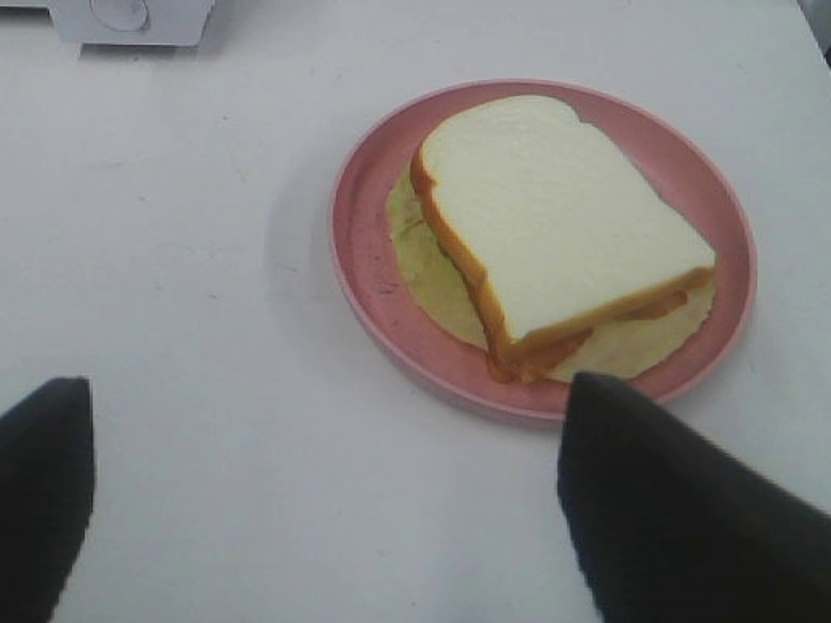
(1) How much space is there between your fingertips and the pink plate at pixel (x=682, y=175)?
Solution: approximately 37.1 cm
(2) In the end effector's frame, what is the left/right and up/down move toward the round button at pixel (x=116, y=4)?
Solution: left by 12.2 cm, up by 2.3 cm
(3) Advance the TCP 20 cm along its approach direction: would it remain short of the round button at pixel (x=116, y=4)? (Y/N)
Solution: Y
